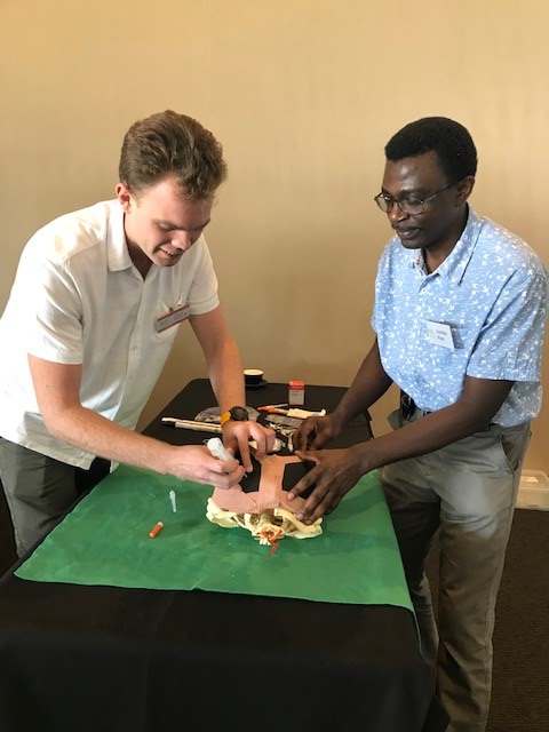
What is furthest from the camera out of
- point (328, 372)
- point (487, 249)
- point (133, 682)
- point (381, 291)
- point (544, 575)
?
point (328, 372)

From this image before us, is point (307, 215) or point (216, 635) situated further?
point (307, 215)

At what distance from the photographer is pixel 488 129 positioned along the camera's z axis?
2584 mm

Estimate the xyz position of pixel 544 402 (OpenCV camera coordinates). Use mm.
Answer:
(1376, 183, 2924)

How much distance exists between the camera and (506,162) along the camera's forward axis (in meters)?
2.62

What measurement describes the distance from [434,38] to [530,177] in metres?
0.75

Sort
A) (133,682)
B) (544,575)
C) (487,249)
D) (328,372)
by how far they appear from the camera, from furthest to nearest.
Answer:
(328,372), (544,575), (487,249), (133,682)

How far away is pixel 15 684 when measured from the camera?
0.92 metres

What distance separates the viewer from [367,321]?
2844mm

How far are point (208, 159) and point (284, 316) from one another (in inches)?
67.6

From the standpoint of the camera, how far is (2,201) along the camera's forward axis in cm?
279

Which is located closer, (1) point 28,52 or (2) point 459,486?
(2) point 459,486

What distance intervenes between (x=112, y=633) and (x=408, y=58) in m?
2.55

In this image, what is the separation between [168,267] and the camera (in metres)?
1.39

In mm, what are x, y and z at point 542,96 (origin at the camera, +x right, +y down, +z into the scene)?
(1188, -1193, 2545)

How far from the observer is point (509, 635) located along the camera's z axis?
2.11m

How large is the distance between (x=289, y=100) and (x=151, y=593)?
228 cm

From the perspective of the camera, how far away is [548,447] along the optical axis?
2.99 m

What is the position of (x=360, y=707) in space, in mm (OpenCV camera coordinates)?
(132, 521, 877)

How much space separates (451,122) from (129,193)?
71 cm

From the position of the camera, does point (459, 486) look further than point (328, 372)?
No

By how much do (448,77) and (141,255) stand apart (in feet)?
6.19

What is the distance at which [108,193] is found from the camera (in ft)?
9.01
